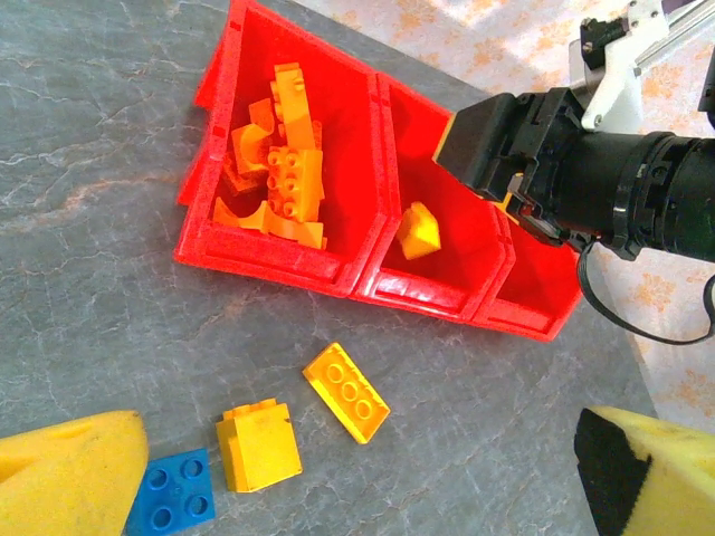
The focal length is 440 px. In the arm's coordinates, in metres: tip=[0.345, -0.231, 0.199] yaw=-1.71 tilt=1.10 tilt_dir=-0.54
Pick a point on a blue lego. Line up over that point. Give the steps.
Blue lego: at (173, 505)
Going straight down, the gripper lands at: (167, 474)
Error right in the image ≈ 0.005 m
Error up in the image ≈ -0.012 m
Image right, in the arm's axes = (cos(yaw), sin(yaw)) = (cos(-1.71), sin(-1.71)) = (-0.139, -0.990)
Image up, in the arm's axes = (-sin(yaw), cos(yaw)) = (0.990, -0.139)
Move = error right * image right + error up * image up = 0.005 * (-0.139, -0.990) + (-0.012) * (0.990, -0.139) = (-0.013, -0.003) m
New position = tip + move = (0.345, -0.231) + (-0.013, -0.003) = (0.332, -0.234) m
Length of the move = sqrt((-0.013)^2 + (-0.003)^2) = 0.013 m
Already lined up (within 0.02 m)? 0.013 < 0.02, so yes
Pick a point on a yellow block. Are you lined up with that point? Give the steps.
Yellow block: at (259, 446)
Going straight down, the gripper lands at: (167, 474)
Error right in the image ≈ 0.046 m
Error up in the image ≈ 0.017 m
Image right, in the arm's axes = (cos(yaw), sin(yaw)) = (cos(-1.71), sin(-1.71)) = (-0.139, -0.990)
Image up, in the arm's axes = (-sin(yaw), cos(yaw)) = (0.990, -0.139)
Move = error right * image right + error up * image up = 0.046 * (-0.139, -0.990) + 0.017 * (0.990, -0.139) = (0.010, -0.048) m
New position = tip + move = (0.345, -0.231) + (0.010, -0.048) = (0.355, -0.279) m
Length of the move = sqrt(0.010^2 + (-0.048)^2) = 0.049 m
Lined up (within 0.02 m)? 0.049 >= 0.02, so no
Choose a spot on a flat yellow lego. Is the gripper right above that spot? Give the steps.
Flat yellow lego: at (346, 393)
Going straight down, the gripper lands at: (167, 474)
Error right in the image ≈ 0.115 m
Error up in the image ≈ 0.057 m
Image right, in the arm's axes = (cos(yaw), sin(yaw)) = (cos(-1.71), sin(-1.71)) = (-0.139, -0.990)
Image up, in the arm's axes = (-sin(yaw), cos(yaw)) = (0.990, -0.139)
Move = error right * image right + error up * image up = 0.115 * (-0.139, -0.990) + 0.057 * (0.990, -0.139) = (0.040, -0.122) m
New position = tip + move = (0.345, -0.231) + (0.040, -0.122) = (0.385, -0.353) m
Length of the move = sqrt(0.040^2 + (-0.122)^2) = 0.128 m
Lined up (within 0.02 m)? 0.128 >= 0.02, so no
